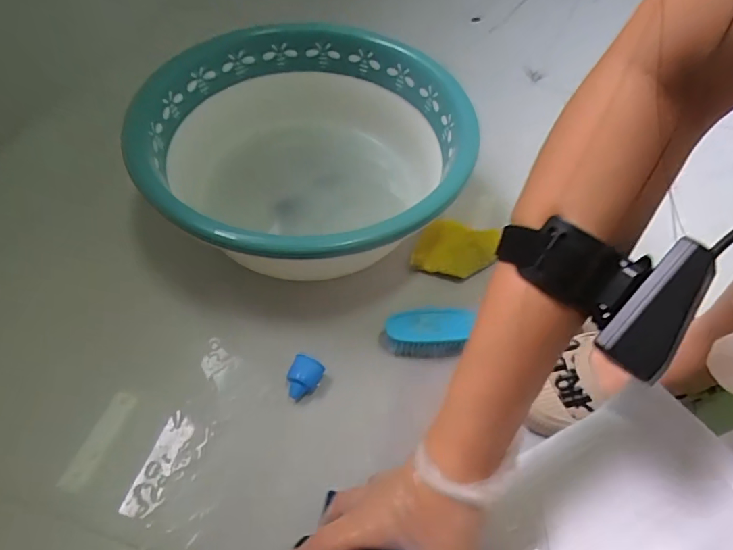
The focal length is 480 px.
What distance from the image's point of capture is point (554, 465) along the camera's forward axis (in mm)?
334

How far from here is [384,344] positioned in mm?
505

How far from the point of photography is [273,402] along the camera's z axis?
48.0cm

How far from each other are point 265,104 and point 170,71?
0.432 ft

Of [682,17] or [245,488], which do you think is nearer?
[682,17]

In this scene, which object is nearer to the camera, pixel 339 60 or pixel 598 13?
pixel 339 60

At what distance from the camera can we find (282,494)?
0.429 m

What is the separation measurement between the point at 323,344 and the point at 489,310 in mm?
292

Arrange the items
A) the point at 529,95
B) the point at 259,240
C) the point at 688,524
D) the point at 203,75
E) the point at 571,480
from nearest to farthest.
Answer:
the point at 688,524, the point at 571,480, the point at 259,240, the point at 203,75, the point at 529,95

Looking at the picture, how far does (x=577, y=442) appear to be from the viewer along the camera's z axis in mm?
349

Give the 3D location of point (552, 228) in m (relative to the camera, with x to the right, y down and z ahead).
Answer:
(0.094, -0.023, 0.241)

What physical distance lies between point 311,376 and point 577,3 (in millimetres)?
1049

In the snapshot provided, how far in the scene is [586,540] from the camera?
0.288m

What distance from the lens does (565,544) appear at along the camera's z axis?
0.288 meters

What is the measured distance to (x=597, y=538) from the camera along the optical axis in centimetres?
28.8

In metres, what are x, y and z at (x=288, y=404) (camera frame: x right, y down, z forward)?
(-0.077, 0.129, 0.475)

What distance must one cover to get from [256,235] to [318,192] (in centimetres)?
24.6

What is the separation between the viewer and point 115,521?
40.8cm

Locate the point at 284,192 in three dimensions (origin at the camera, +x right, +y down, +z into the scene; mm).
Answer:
(-109, -110, 636)

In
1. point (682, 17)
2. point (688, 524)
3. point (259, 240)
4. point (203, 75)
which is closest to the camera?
point (682, 17)

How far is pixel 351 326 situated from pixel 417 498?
293 mm

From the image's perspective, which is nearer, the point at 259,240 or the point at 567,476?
the point at 567,476

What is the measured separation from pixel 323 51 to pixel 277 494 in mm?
535
